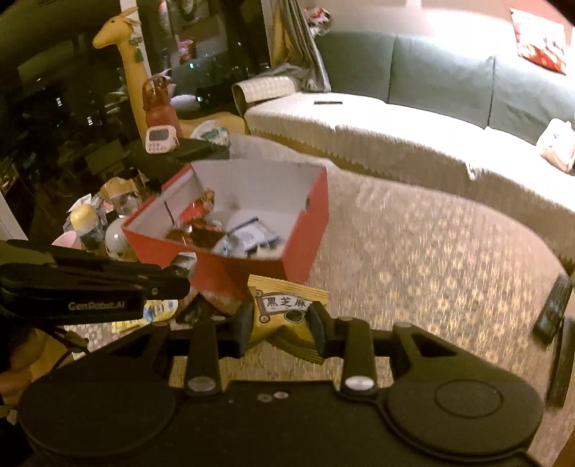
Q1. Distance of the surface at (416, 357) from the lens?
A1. It's roughly 6.5cm from the lens.

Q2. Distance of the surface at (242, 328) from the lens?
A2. It's roughly 10.0cm from the lens.

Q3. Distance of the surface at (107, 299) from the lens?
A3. It's roughly 11.1cm from the lens.

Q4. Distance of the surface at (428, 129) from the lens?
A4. It's roughly 100.2cm from the lens.

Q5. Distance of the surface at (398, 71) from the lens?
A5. It's roughly 124.0cm from the lens.

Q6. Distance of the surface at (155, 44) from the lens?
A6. It's roughly 271.4cm from the lens.

